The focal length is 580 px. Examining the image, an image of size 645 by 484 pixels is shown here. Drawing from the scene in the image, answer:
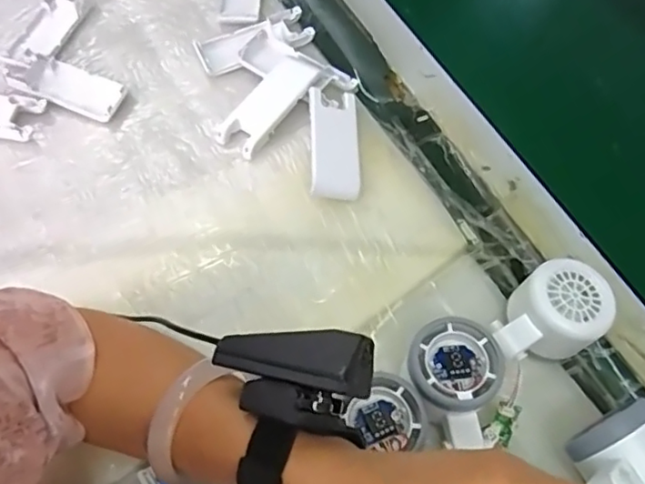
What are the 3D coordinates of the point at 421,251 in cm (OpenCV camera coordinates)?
(7.5, 0.7, 44.0)

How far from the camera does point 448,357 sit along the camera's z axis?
0.366 meters

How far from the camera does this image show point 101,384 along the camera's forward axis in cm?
29.9

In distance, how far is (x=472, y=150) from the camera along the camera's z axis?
49.7 centimetres

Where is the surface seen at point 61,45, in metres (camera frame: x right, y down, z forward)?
(-0.235, -0.177, 0.526)

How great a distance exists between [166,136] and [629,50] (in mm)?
649

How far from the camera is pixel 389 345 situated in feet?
1.367

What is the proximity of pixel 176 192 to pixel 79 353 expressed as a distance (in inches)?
7.54

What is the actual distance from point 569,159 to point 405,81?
44.3 cm

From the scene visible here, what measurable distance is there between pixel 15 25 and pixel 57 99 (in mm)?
107

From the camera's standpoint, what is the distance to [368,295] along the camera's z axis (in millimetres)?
427

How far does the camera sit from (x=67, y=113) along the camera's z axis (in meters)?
0.500

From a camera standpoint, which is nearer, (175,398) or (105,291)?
(175,398)

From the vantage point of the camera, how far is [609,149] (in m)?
0.836

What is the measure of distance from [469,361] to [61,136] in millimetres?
369

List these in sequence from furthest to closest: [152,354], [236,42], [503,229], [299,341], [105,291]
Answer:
[236,42] > [503,229] > [105,291] > [152,354] > [299,341]

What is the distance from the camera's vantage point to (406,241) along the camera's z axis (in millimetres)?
442

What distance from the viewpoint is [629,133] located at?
81.9 centimetres

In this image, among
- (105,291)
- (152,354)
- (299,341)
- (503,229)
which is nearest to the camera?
(299,341)

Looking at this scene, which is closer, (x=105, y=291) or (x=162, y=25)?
(x=105, y=291)

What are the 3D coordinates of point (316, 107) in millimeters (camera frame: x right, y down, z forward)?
(-5, -111, 483)

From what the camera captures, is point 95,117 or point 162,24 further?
point 162,24

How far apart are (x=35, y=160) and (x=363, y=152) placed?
26.8 centimetres
